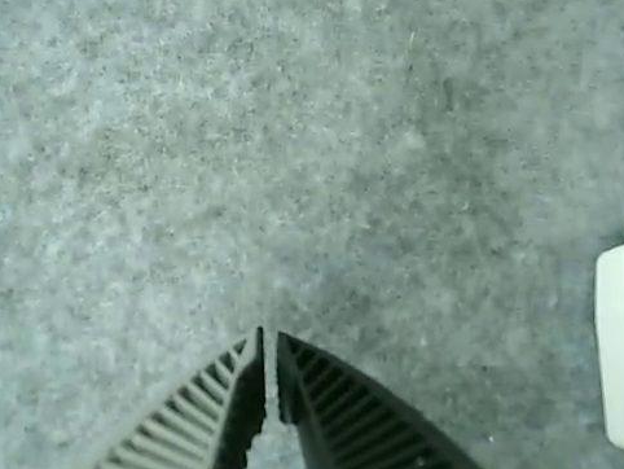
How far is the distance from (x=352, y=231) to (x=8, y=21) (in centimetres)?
11.8

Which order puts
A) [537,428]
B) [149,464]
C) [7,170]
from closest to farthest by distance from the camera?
[149,464] → [537,428] → [7,170]

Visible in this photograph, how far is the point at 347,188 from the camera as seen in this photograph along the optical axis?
0.519 ft

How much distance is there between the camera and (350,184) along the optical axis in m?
0.158

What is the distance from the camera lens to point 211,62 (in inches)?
6.64

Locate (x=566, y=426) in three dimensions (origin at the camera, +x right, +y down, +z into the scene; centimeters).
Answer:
(6.3, 4.8, 14.3)

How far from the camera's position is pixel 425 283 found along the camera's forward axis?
0.152 m

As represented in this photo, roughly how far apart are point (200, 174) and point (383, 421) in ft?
0.299

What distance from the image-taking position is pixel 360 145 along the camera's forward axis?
0.161 meters

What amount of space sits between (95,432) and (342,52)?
12.1 cm

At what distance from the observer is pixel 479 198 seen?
0.511 ft

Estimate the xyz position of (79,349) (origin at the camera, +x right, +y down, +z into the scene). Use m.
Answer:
(-0.060, 0.030, 0.153)

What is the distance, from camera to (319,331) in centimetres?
15.1

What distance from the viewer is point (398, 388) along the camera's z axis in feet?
0.481

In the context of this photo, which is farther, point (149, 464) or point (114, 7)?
point (114, 7)

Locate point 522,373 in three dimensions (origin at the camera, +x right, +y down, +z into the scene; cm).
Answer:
(5.3, 3.5, 14.6)

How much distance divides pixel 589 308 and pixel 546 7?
0.086 meters

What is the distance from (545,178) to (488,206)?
1.7 centimetres

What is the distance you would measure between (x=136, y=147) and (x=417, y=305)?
0.289 ft

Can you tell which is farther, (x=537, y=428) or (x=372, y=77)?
(x=372, y=77)

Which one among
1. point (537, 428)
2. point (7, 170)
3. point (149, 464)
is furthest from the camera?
point (7, 170)

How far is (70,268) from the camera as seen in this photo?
0.516 ft
